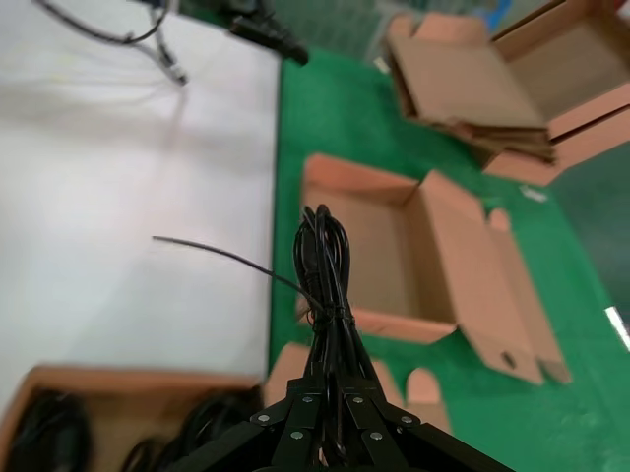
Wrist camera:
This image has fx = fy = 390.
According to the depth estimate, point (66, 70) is 22.2in from the camera.
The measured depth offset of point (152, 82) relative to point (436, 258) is 3.8in.
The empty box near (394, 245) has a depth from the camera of 23.1in.
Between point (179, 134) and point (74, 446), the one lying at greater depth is point (179, 134).
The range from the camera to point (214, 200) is 20.9in.
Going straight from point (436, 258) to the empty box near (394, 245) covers 3.0in.
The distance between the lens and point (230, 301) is 17.8in.
